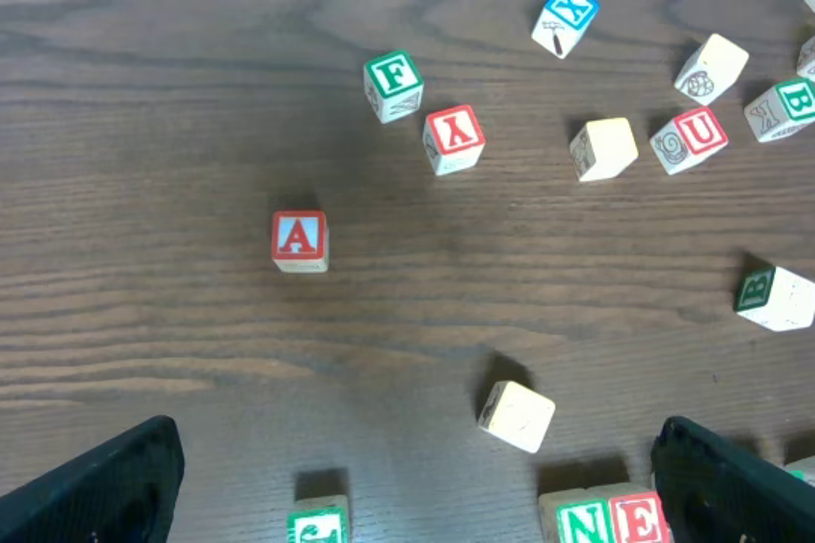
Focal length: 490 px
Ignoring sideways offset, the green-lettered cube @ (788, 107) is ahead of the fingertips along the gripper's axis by 28 centimeters.
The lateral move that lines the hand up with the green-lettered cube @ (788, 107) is 26 centimeters to the right.
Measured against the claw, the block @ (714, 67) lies right.
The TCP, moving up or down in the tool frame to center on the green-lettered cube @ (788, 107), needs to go 3 centimeters up.
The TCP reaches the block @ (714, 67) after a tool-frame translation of 21 centimeters to the right, 5 centimeters up and 30 centimeters forward.
